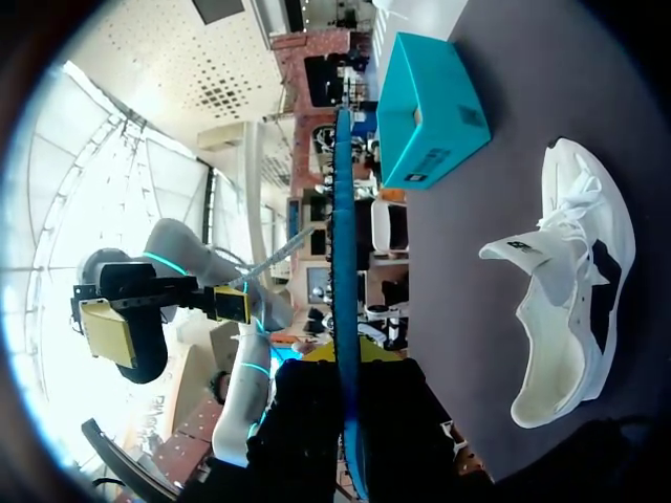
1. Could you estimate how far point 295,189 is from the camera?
6768 mm
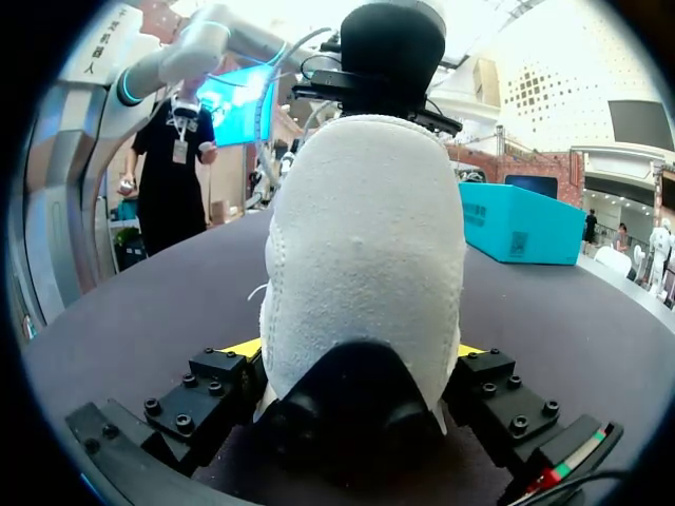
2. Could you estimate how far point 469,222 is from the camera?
452 mm
